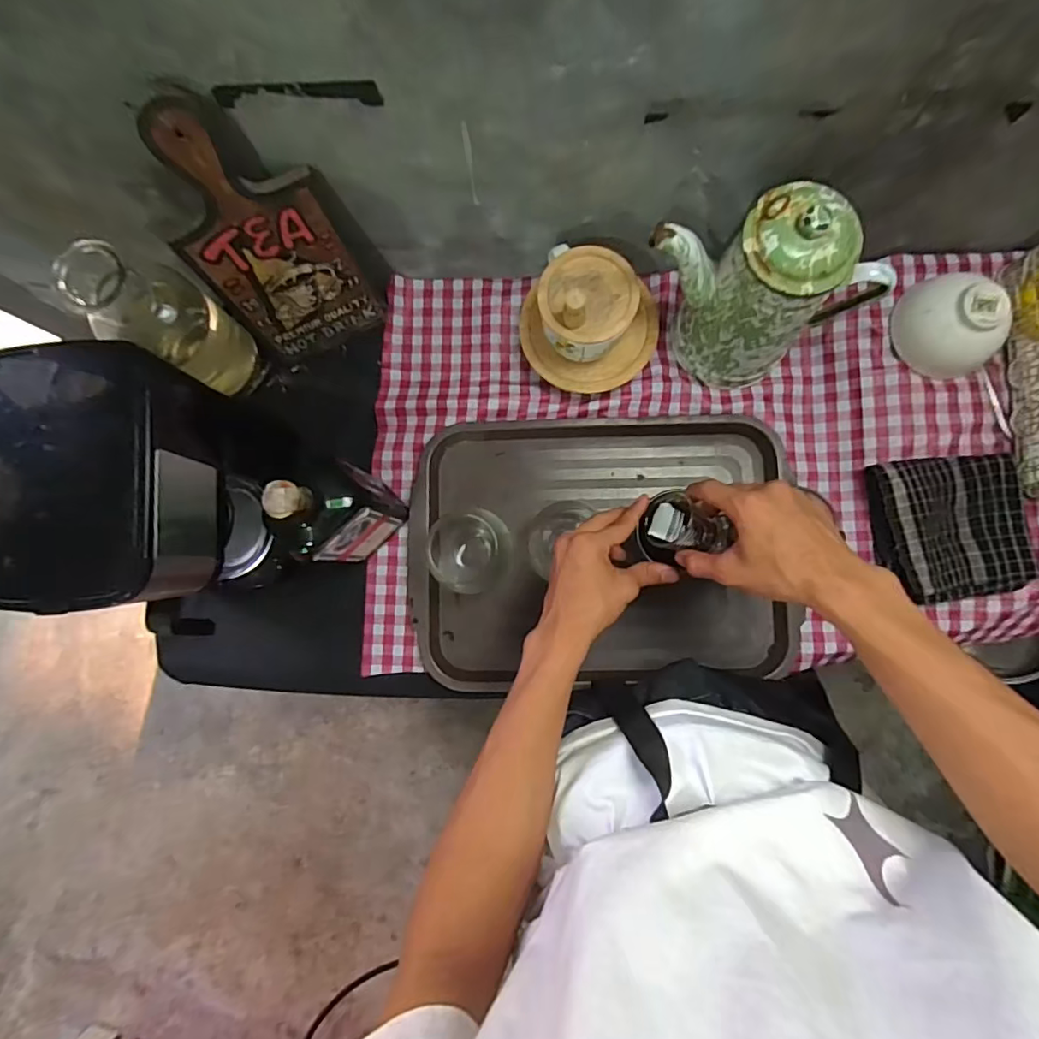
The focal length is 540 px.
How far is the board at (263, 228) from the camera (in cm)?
51.6
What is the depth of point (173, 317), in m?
0.51
